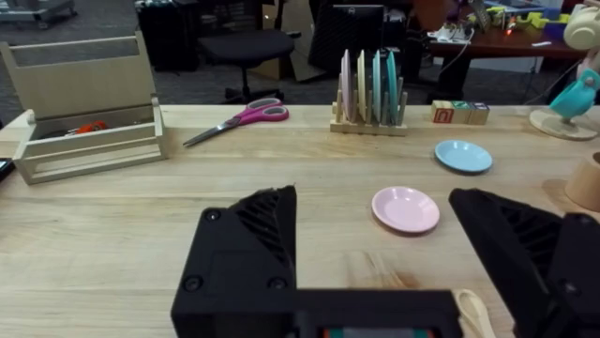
### What is the true 3D distance from the pink plate @ (x=407, y=210) to the blue plate @ (x=459, y=154) in inches? Round it.
Around 7 in.

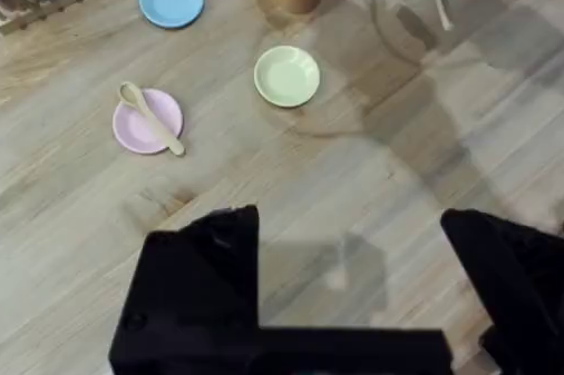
### What is the true 3D distance from the spoon @ (x=130, y=92) to the yellow plate @ (x=287, y=72) in inches? Round it.
Around 7 in.

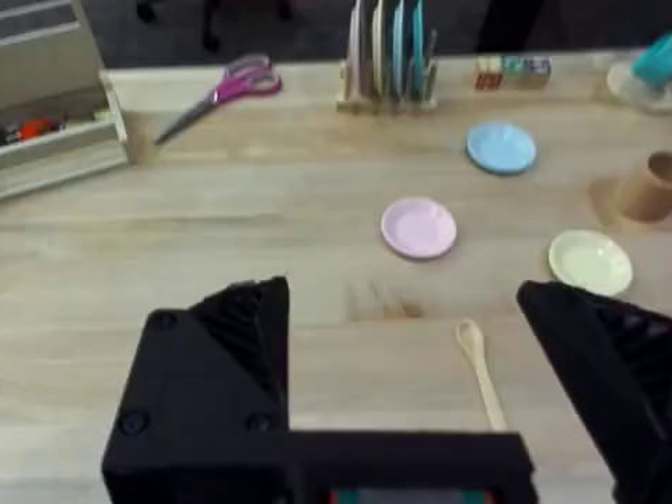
### What is the true 3D distance from the blue plate @ (x=500, y=142) to the wooden spoon @ (x=469, y=336) in inches? Round it.
Around 10 in.

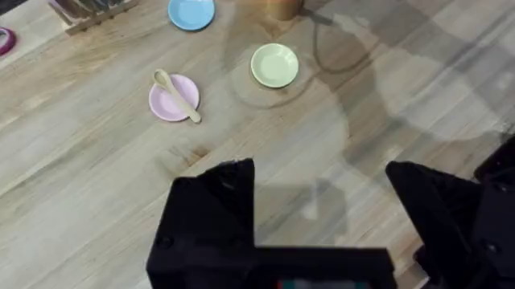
### What is the true 3D distance from the yellow plate @ (x=274, y=61) to the blue plate @ (x=190, y=12) in inches? Round it.
Around 7 in.

